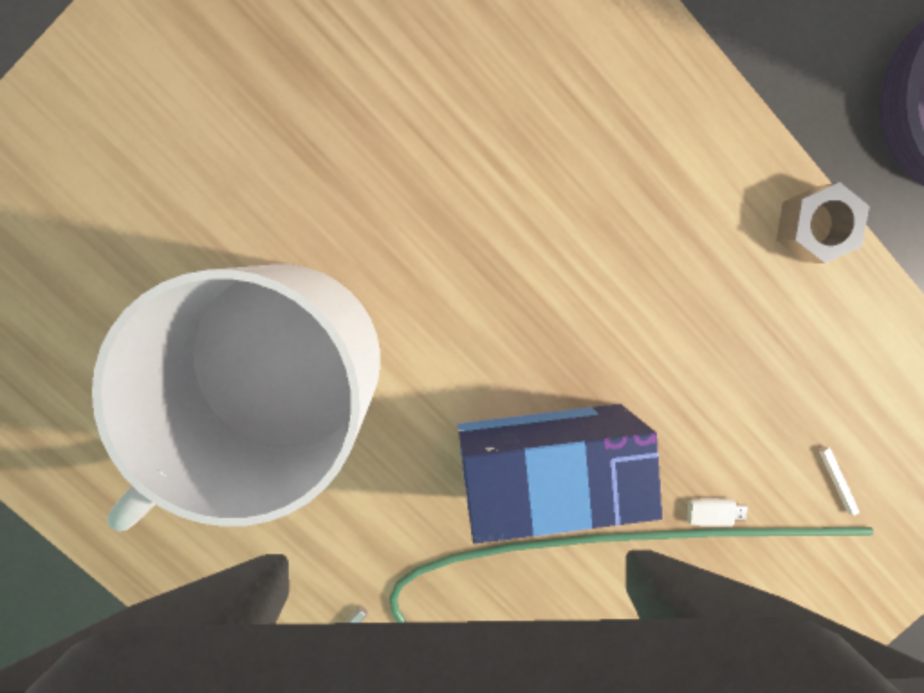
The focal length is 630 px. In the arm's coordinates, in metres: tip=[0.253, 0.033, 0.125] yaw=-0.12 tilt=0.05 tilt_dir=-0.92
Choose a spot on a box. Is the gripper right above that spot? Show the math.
Box: pixel (560, 473)
Going straight down, the gripper lands at: (442, 386)
Error right in the picture ≈ 0.049 m
Error up in the picture ≈ -0.027 m
Picture right, in the arm's axes = (cos(yaw), sin(yaw)) = (cos(-0.12), sin(-0.12)) = (0.993, -0.120)
Picture up, in the arm's axes = (-sin(yaw), cos(yaw)) = (0.120, 0.993)
Move = error right × picture right + error up × picture up = 0.049 × (0.993, -0.120) + (-0.027) × (0.120, 0.993) = (0.045, -0.033) m
Target = tip + move = (0.253, 0.033) + (0.045, -0.033) = (0.298, 0.000) m
Distance to move = √(0.045² + (-0.033)²) = 0.056 m
Lined up (within 0.02 m)? 0.056 ≥ 0.02, so no
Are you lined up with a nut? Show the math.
Nut: pixel (841, 228)
Going straight down, the gripper lands at: (442, 386)
Error right in the picture ≈ 0.191 m
Error up in the picture ≈ 0.075 m
Picture right, in the arm's axes = (cos(yaw), sin(yaw)) = (cos(-0.12), sin(-0.12)) = (0.993, -0.120)
Picture up, in the arm's axes = (-sin(yaw), cos(yaw)) = (0.120, 0.993)
Move = error right × picture right + error up × picture up = 0.191 × (0.993, -0.120) + 0.075 × (0.120, 0.993) = (0.199, 0.052) m
Target = tip + move = (0.253, 0.033) + (0.199, 0.052) = (0.452, 0.085) m
Distance to move = √(0.199² + 0.052²) = 0.206 m
Lined up (within 0.02 m)? 0.206 ≥ 0.02, so no
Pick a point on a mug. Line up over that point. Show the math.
Mug: pixel (233, 392)
Going straight down, the gripper lands at: (442, 386)
Error right in the picture ≈ -0.100 m
Error up in the picture ≈ -0.001 m
Picture right, in the arm's axes = (cos(yaw), sin(yaw)) = (cos(-0.12), sin(-0.12)) = (0.993, -0.120)
Picture up, in the arm's axes = (-sin(yaw), cos(yaw)) = (0.120, 0.993)
Move = error right × picture right + error up × picture up = -0.100 × (0.993, -0.120) + (-0.001) × (0.120, 0.993) = (-0.099, 0.011) m
Target = tip + move = (0.253, 0.033) + (-0.099, 0.011) = (0.154, 0.044) m
Distance to move = √((-0.099)² + 0.011²) = 0.100 m
Lined up already (within 0.02 m)? 0.100 ≥ 0.02, so no
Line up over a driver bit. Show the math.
Driver bit: pixel (838, 480)
Going straight down, the gripper lands at: (442, 386)
Error right in the picture ≈ 0.203 m
Error up in the picture ≈ -0.052 m
Picture right, in the arm's axes = (cos(yaw), sin(yaw)) = (cos(-0.12), sin(-0.12)) = (0.993, -0.120)
Picture up, in the arm's axes = (-sin(yaw), cos(yaw)) = (0.120, 0.993)
Move = error right × picture right + error up × picture up = 0.203 × (0.993, -0.120) + (-0.052) × (0.120, 0.993) = (0.195, -0.076) m
Target = tip + move = (0.253, 0.033) + (0.195, -0.076) = (0.448, -0.043) m
Distance to move = √(0.195² + (-0.076)²) = 0.209 m
Lined up already (within 0.02 m)? 0.209 ≥ 0.02, so no
